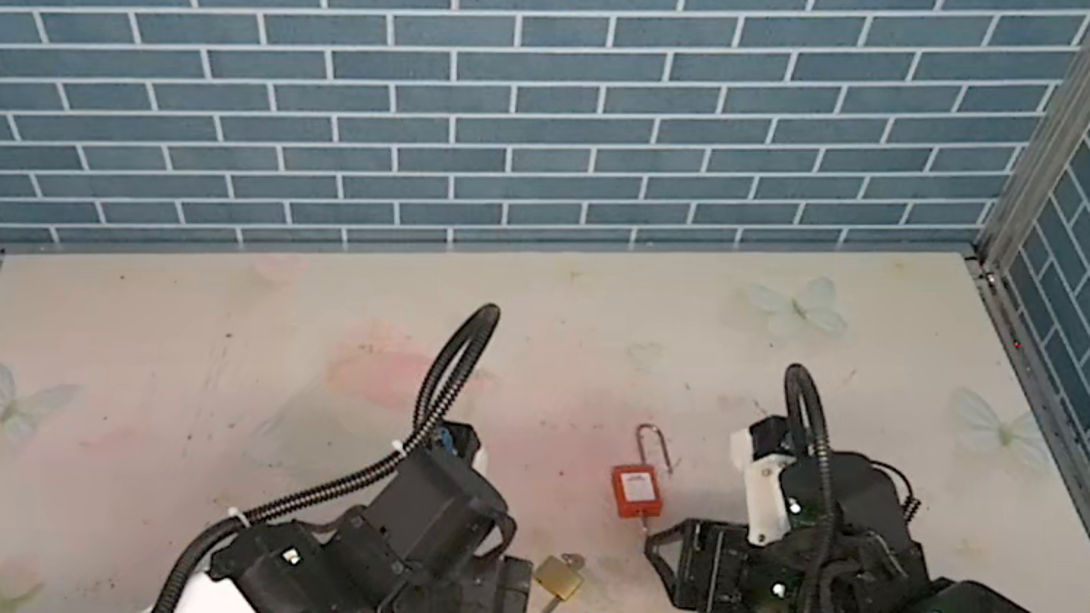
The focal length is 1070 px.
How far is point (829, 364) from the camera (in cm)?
115.1
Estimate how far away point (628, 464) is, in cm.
104.9
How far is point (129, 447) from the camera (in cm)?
107.1
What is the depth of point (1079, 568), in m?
1.00
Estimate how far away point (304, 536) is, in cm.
58.1
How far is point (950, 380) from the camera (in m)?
1.13
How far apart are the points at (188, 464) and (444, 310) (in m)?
0.32
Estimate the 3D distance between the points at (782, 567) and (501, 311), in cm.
26.8
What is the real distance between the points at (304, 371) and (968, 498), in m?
0.67
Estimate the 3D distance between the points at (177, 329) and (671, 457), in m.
0.54
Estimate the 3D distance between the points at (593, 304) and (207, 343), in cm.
42.4
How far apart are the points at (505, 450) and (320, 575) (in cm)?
53.0
